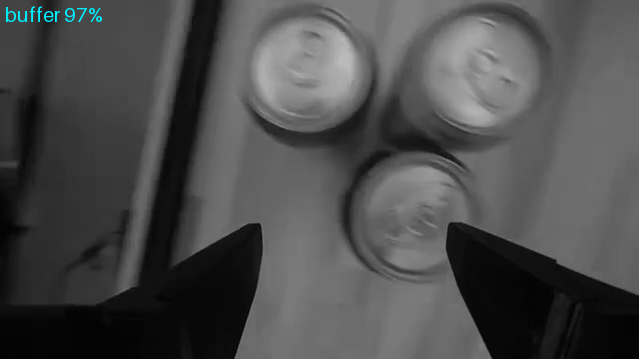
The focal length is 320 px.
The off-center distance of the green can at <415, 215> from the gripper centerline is 0.027 meters right.
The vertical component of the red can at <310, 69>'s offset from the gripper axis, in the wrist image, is 0.054 meters up.
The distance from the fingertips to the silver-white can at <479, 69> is 0.084 meters.
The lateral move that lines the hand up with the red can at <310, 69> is 0.015 meters left.
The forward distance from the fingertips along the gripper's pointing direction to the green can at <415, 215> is 0.021 meters.
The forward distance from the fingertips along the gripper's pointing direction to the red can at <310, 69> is 0.041 meters.
